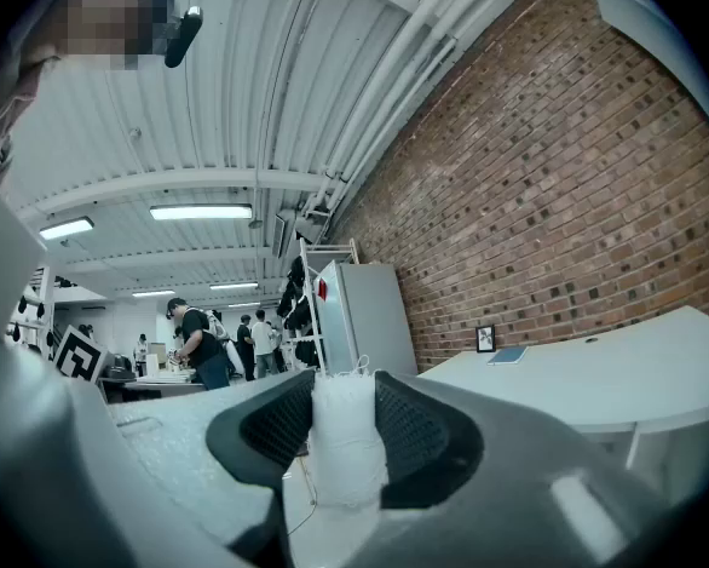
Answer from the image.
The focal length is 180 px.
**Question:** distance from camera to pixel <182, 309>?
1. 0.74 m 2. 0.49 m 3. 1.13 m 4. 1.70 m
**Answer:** 4

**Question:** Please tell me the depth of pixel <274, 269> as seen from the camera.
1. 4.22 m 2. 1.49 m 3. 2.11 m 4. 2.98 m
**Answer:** 1

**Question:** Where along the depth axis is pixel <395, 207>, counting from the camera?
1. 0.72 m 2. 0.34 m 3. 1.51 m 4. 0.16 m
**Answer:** 3

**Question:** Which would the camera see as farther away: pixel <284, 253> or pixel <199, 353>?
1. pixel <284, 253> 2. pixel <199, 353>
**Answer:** 1

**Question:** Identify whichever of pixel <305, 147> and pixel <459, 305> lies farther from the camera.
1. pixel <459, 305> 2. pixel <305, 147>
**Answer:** 2

